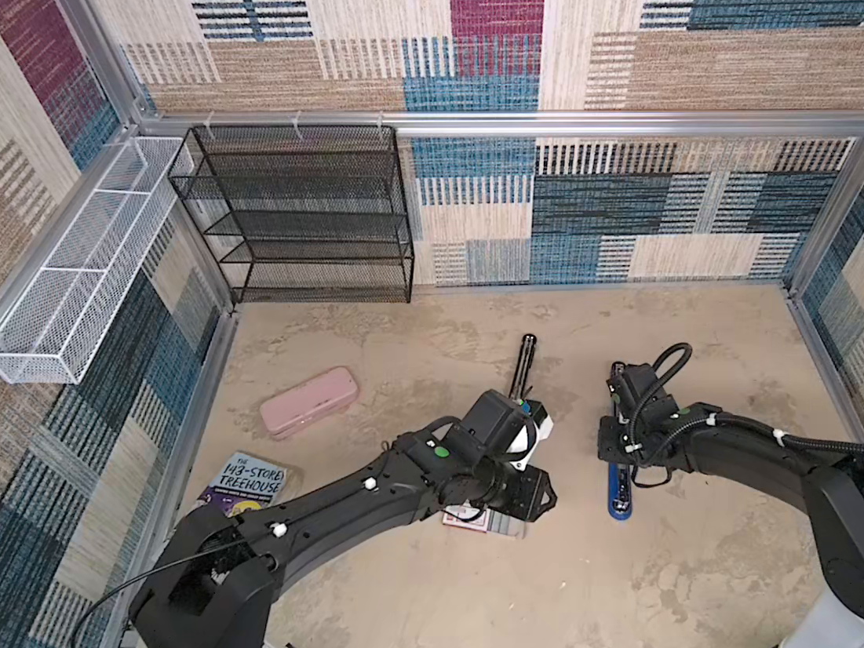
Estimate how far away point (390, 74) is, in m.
0.923
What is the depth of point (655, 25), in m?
0.881
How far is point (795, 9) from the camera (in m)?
0.868
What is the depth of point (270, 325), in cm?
119.7
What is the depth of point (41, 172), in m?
0.762
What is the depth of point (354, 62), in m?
0.906
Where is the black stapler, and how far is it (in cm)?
(528, 343), 111.9 cm
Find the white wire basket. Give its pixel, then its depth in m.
(53, 327), 0.718 m
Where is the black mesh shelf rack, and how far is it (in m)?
(289, 213), 1.125 m
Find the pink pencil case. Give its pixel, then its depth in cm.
(283, 412), 101.8 cm
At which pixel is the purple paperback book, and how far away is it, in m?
(245, 482), 0.935 m
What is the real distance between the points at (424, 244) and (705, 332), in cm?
58.7
